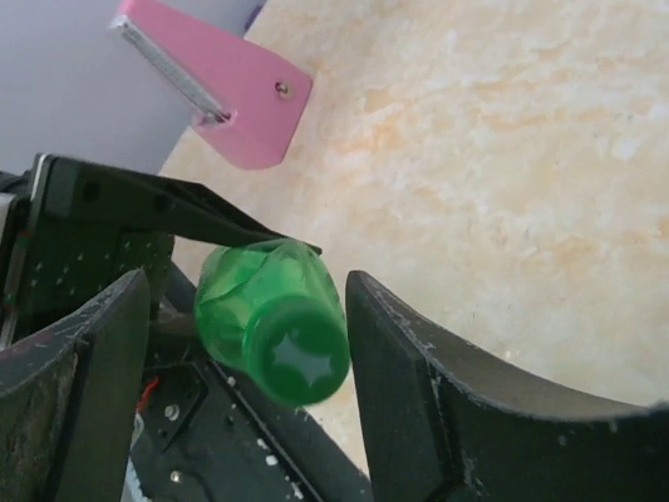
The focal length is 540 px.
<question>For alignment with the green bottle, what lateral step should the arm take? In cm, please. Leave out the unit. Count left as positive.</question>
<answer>-0.7</answer>
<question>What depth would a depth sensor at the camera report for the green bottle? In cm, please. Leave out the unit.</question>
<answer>15.9</answer>
